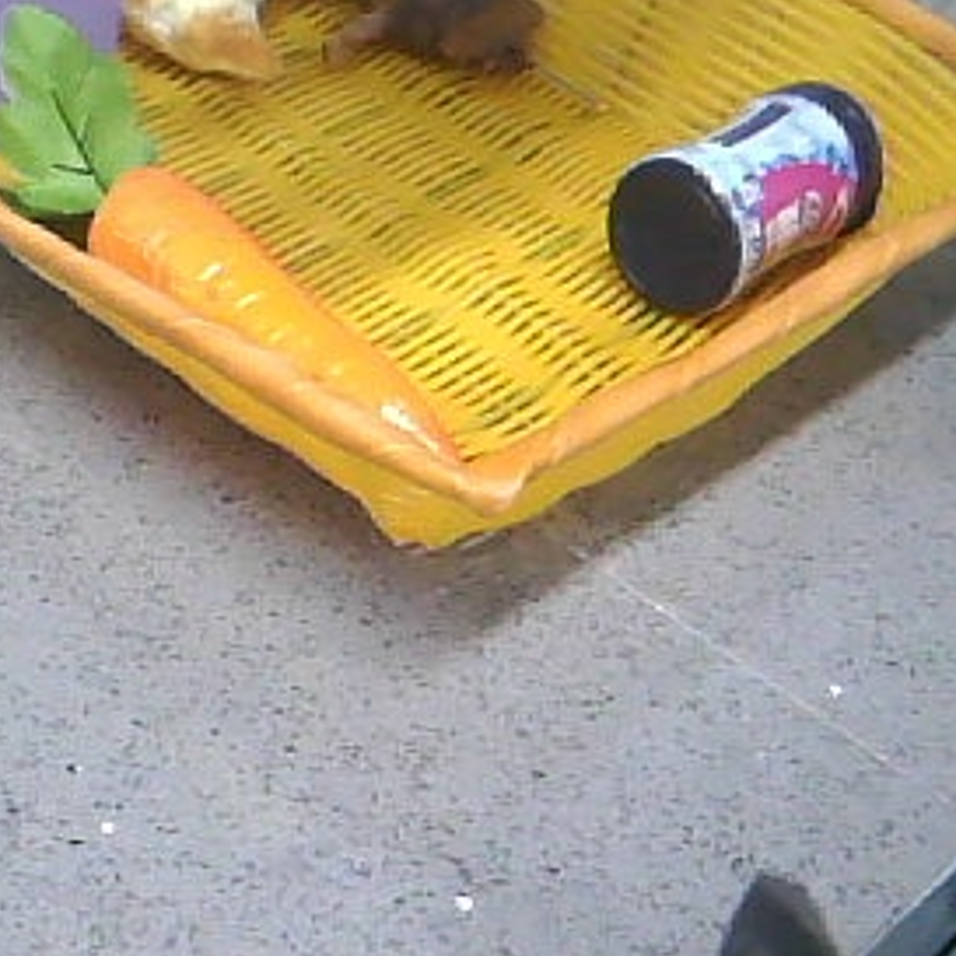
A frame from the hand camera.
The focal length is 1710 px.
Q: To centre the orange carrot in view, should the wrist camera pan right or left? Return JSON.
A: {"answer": "left"}
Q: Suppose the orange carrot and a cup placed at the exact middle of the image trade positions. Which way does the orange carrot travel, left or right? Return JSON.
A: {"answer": "right"}
